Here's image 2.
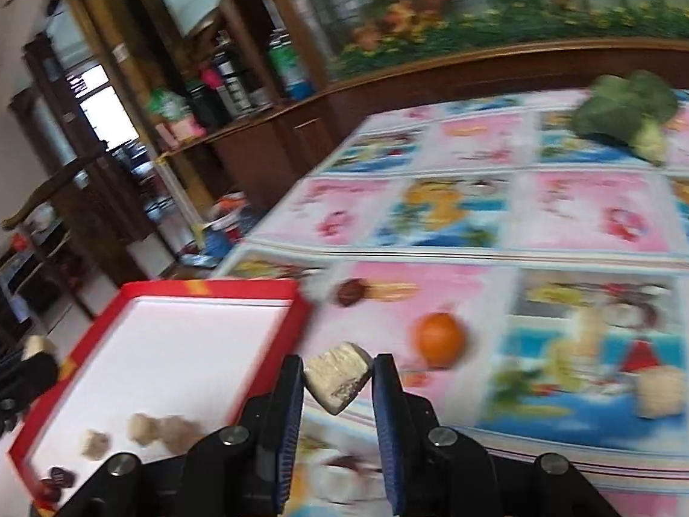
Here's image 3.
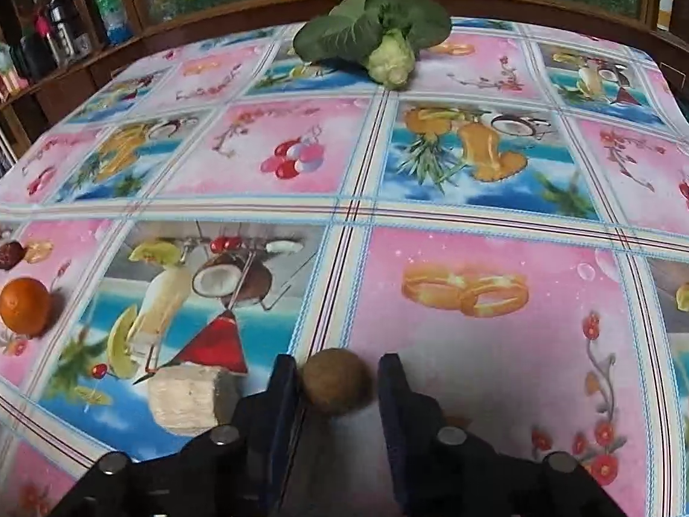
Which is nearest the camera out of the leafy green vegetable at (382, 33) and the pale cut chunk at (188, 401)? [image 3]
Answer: The pale cut chunk.
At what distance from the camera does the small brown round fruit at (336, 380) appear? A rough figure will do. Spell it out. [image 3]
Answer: Four inches.
